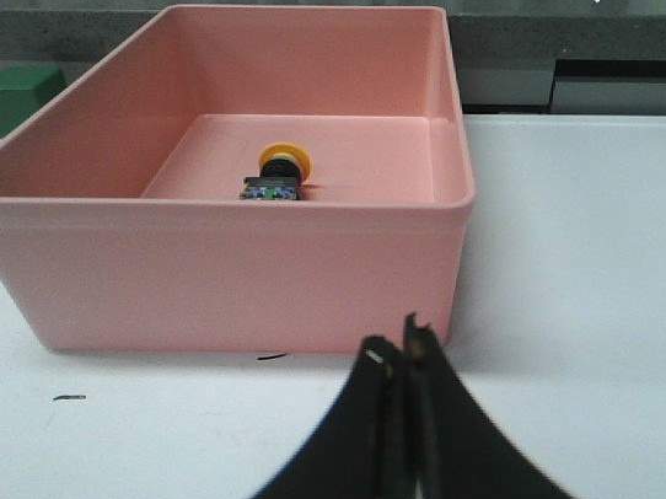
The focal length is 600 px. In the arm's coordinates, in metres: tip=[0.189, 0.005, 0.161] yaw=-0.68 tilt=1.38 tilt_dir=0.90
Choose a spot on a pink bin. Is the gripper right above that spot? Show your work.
Pink bin: at (235, 279)
Going straight down, the gripper lands: below the picture
Gap right in the picture ~ -0.082 m
Gap up in the picture ~ 0.149 m
Picture right, in the arm's axes = (cos(yaw), sin(yaw)) = (cos(-0.68), sin(-0.68)) = (0.778, -0.629)
Picture up, in the arm's axes = (-sin(yaw), cos(yaw)) = (0.629, 0.778)
Move = gap right * picture right + gap up * picture up = -0.082 * (0.778, -0.629) + 0.149 * (0.629, 0.778) = (0.030, 0.168) m
Goal = tip + move = (0.189, 0.005) + (0.030, 0.168) = (0.219, 0.173) m
Distance to move = sqrt(0.030**2 + 0.168**2) = 0.171 m
Lined up (within 0.02 m)? 0.171 >= 0.02, so no
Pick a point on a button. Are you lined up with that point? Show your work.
Button: at (279, 173)
Going straight down, the gripper lands: below the picture
Gap right in the picture ~ -0.086 m
Gap up in the picture ~ 0.294 m
Picture right, in the arm's axes = (cos(yaw), sin(yaw)) = (cos(-0.68), sin(-0.68)) = (0.778, -0.629)
Picture up, in the arm's axes = (-sin(yaw), cos(yaw)) = (0.629, 0.778)
Move = gap right * picture right + gap up * picture up = -0.086 * (0.778, -0.629) + 0.294 * (0.629, 0.778) = (0.118, 0.283) m
Goal = tip + move = (0.189, 0.005) + (0.118, 0.283) = (0.307, 0.288) m
Distance to move = sqrt(0.118**2 + 0.283**2) = 0.307 m
Lined up (within 0.02 m)? 0.307 >= 0.02, so no
